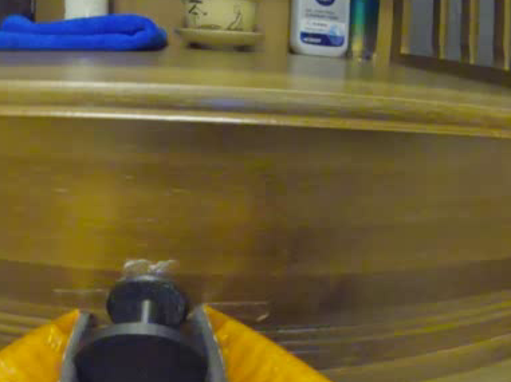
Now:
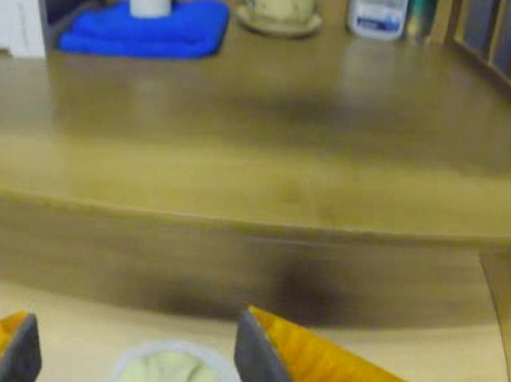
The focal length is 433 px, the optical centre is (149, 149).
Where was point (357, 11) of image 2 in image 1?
[299, 26]
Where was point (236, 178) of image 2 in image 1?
[203, 80]
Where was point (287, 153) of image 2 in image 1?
[261, 75]
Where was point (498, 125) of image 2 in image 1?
[476, 85]
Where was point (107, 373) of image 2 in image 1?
out of view
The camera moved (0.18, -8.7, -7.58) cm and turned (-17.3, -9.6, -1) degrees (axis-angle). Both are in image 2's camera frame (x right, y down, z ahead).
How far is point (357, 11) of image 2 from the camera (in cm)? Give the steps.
Same point in image 1: (299, 26)
Lens distortion: too large to triangulate
Estimated depth ≈ 39.9 cm
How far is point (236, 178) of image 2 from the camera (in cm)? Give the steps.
Same point in image 1: (203, 80)
Lens distortion: too large to triangulate
Estimated depth ≈ 20.6 cm
